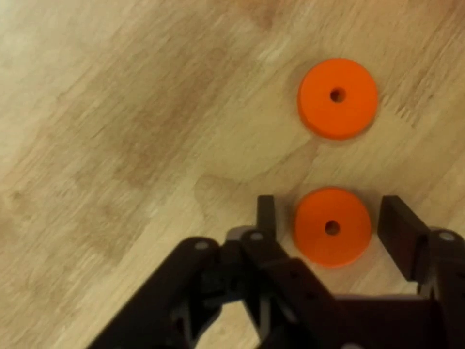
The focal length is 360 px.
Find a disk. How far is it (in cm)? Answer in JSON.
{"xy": [345, 230], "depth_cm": 16.1}
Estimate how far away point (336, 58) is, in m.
0.173
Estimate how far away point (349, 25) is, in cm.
17.4
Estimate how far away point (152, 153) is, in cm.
17.5
